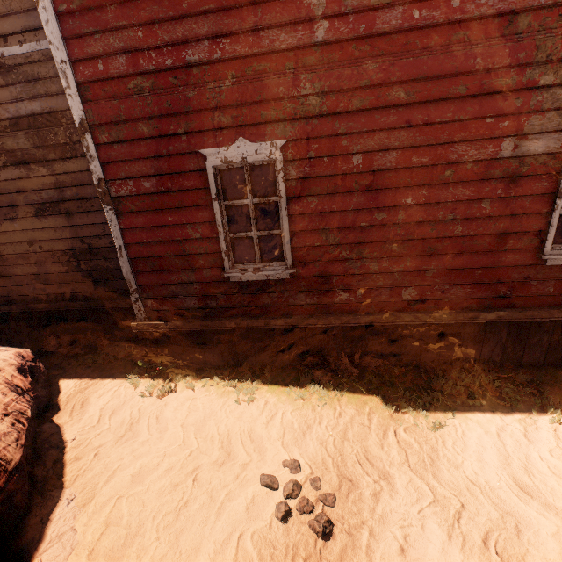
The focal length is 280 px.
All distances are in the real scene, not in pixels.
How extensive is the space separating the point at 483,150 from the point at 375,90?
1.37 m

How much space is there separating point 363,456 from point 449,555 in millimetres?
989

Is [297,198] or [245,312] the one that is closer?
[297,198]

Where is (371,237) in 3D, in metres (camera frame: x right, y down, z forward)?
(1.16, -0.56, 3.60)

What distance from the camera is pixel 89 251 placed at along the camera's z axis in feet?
16.9

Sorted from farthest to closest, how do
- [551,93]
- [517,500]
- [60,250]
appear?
[60,250] > [551,93] > [517,500]

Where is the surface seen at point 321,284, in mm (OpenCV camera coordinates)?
(569, 55, 3914)

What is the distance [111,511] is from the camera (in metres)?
2.84

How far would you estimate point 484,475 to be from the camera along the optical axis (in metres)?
2.81

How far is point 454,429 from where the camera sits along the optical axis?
3289mm

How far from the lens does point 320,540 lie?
2445 millimetres

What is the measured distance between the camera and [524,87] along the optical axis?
287 centimetres

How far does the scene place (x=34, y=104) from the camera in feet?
14.2

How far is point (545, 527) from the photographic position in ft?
7.79

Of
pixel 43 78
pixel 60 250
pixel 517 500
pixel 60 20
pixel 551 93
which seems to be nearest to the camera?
pixel 517 500

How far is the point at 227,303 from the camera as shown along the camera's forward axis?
13.7 ft

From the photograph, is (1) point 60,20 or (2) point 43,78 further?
(2) point 43,78

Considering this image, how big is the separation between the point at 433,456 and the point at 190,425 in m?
2.95

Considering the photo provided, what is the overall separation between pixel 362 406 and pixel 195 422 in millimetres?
2255

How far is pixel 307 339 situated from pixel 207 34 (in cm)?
399

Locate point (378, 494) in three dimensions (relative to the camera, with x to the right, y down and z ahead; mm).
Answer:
(956, 2088, 2744)

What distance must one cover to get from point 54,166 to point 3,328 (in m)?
4.13

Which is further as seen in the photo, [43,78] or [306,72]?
[43,78]
